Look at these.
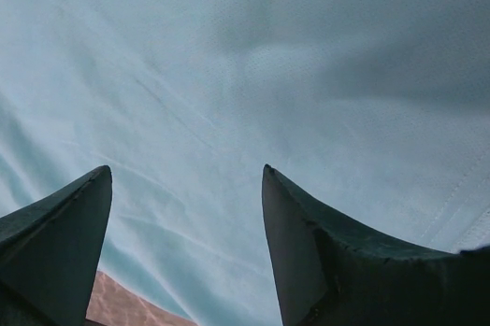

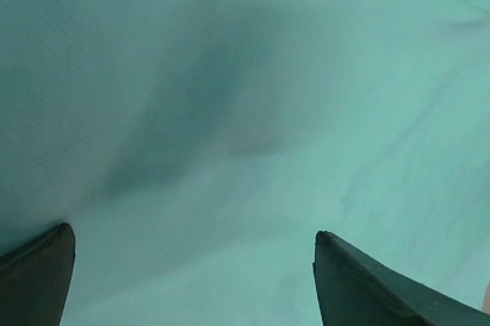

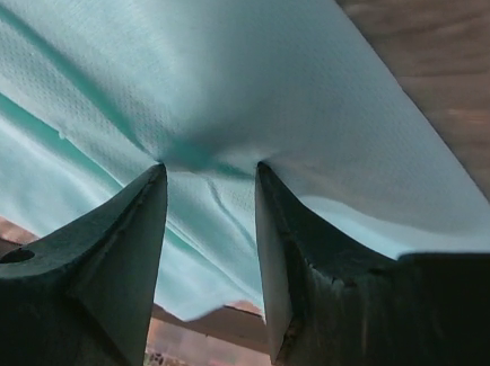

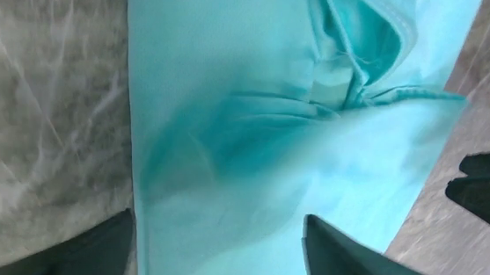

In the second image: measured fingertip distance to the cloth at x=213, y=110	1.7 inches
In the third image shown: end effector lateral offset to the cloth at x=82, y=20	1.3 inches left
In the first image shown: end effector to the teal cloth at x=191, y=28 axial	2.8 inches
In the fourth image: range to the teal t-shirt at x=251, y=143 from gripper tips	2.2 inches
